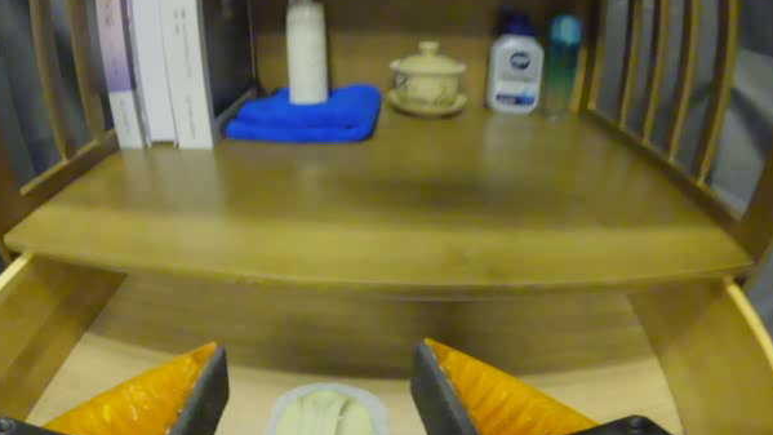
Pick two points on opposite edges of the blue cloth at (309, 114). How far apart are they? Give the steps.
Physical size ≈ 14.0 cm
Opposite edges: (233, 117), (378, 112)
Apparent size = sqrt((378 - 233)^2 + (117 - 112)^2) = 145 px
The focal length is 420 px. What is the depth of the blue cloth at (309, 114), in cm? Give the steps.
Depth = focal length * physical size / apparent size = 420 * 14.0 / 145 = 40.6 cm
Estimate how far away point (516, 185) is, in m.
0.284
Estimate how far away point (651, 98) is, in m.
0.297
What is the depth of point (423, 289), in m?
0.193
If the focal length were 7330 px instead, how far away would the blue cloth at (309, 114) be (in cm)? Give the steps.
Depth = focal length * physical size / apparent size = 7330 * 14.0 / 145 = 707.7 cm
